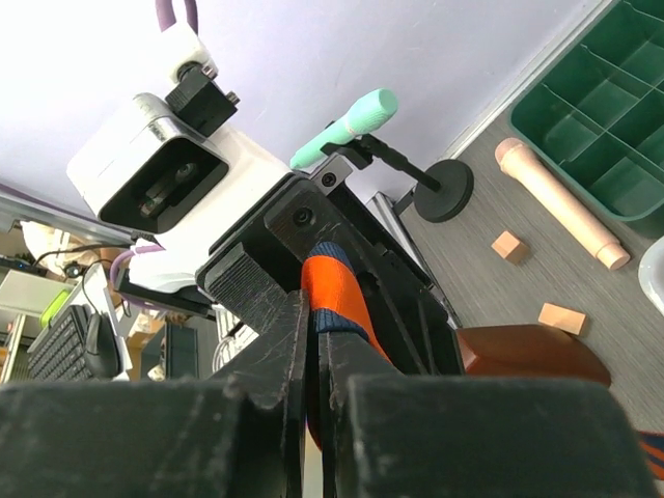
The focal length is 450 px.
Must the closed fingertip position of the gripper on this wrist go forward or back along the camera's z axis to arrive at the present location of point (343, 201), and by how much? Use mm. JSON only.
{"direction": "forward", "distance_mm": 41}

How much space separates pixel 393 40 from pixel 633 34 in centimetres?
30.8

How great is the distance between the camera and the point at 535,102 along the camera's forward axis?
1.941ft

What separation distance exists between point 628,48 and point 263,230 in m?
0.620

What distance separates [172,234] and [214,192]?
2.4 cm

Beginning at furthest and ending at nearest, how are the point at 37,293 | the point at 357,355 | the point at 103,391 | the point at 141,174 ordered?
the point at 37,293, the point at 141,174, the point at 357,355, the point at 103,391

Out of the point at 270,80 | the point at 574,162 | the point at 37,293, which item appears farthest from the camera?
the point at 37,293

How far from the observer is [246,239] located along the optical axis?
17.3 centimetres

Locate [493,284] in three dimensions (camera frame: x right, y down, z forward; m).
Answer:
(0.223, 0.050, 0.626)

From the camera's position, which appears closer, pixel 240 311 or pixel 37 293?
pixel 240 311

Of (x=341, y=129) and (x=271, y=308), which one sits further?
(x=341, y=129)

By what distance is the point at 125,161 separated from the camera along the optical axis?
0.469ft

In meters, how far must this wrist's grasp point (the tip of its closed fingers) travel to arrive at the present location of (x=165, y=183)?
0.067

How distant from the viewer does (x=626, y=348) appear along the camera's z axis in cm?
48.3

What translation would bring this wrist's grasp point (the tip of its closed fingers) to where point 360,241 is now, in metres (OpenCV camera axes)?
(0.017, -0.020, 0.020)

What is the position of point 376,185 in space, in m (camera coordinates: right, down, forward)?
(0.084, -0.122, 0.865)

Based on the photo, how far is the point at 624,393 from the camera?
18.59 inches

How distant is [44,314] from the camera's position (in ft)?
11.596

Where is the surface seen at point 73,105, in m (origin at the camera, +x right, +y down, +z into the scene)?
(-0.348, -0.193, 0.592)

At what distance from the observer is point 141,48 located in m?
0.563

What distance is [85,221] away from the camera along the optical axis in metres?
0.701

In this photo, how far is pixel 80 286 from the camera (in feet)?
2.381

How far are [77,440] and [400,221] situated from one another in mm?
804

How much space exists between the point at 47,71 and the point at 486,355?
61.1cm

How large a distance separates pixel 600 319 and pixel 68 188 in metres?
0.745

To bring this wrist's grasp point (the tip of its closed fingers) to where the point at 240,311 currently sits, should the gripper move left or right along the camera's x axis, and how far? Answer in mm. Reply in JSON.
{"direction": "left", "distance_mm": 28}

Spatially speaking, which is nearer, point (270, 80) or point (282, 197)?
point (282, 197)
